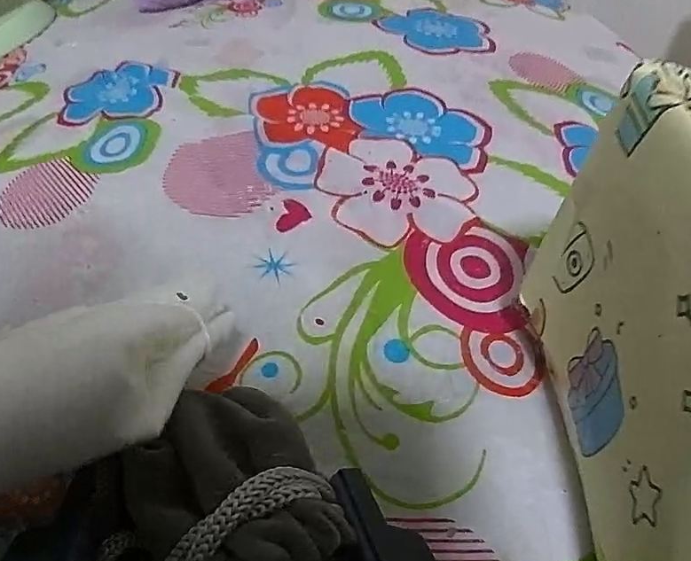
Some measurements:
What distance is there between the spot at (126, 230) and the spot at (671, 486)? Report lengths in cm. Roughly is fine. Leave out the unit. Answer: 21
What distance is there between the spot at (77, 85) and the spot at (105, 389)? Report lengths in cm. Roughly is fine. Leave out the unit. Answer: 30
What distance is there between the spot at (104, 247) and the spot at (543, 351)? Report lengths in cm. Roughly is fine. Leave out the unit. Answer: 17
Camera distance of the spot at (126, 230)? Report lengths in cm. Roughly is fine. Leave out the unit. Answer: 21
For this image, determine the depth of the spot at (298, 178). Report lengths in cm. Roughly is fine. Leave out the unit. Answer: 23
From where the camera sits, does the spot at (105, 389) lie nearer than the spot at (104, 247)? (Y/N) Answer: Y.
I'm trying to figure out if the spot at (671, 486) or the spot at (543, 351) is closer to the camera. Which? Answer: spot at (671, 486)
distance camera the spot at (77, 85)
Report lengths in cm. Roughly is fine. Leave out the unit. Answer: 31
